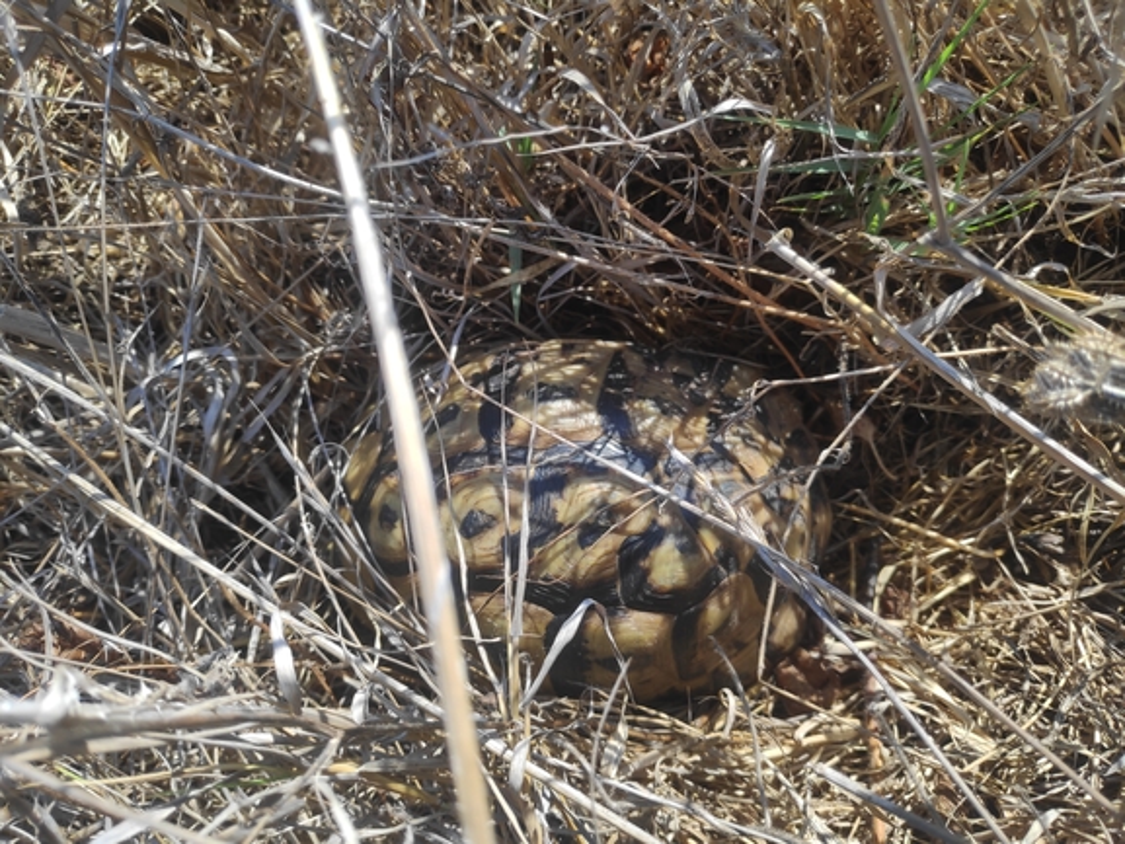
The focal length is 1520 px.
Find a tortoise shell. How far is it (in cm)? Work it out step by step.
Location: (607, 509)
Edge pixels: (353, 451), (810, 560)
Apparent span = √((810 − 353)² + (560 − 451)²) = 470 px
True span ≈ 16.0 cm
Depth = focal length × true span ÷ apparent span = 1520 × 16.0 ÷ 470 = 51.7 cm
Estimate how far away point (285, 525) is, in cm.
55.8
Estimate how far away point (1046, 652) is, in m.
0.551
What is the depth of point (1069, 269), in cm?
55.9
